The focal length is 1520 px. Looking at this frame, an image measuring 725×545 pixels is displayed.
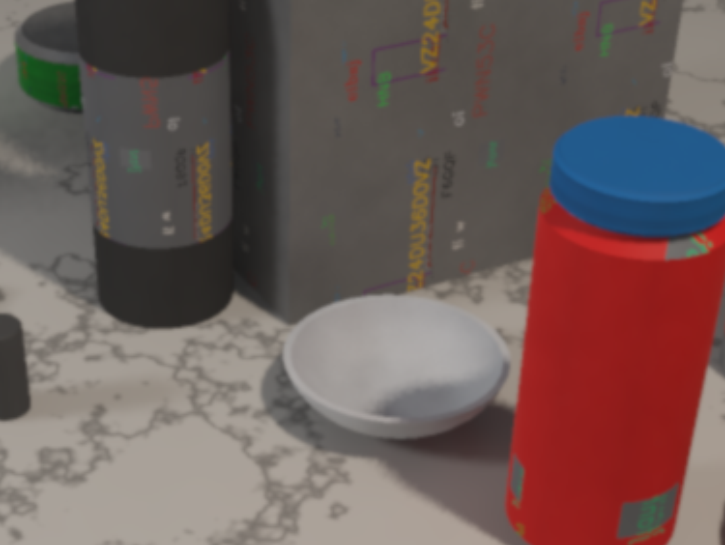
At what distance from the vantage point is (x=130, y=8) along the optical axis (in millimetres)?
574

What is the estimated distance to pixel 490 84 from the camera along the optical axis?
2.116ft

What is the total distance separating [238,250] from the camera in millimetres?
679

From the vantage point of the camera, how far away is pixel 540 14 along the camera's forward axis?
641 mm

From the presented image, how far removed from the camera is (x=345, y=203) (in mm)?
635

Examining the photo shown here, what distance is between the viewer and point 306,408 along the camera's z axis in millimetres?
600

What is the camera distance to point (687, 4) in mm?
985

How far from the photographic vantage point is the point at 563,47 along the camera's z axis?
0.657 meters
